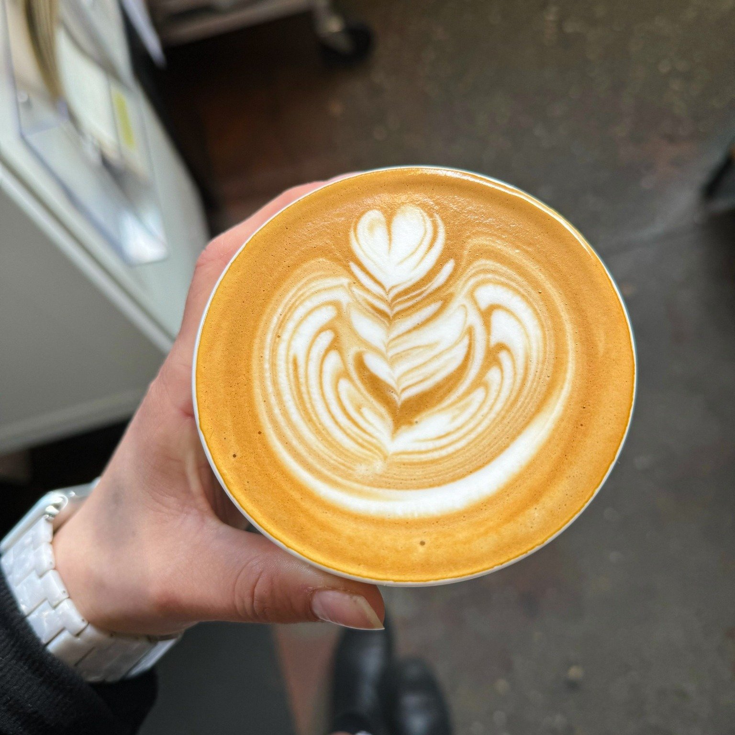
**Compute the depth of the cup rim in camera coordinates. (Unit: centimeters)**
17.4 cm

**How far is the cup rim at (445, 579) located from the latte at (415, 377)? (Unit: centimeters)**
4.5 cm

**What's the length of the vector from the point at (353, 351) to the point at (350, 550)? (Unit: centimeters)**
4.4 cm

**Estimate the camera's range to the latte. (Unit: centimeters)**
19.5 cm

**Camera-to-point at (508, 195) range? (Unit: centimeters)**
20.2 cm

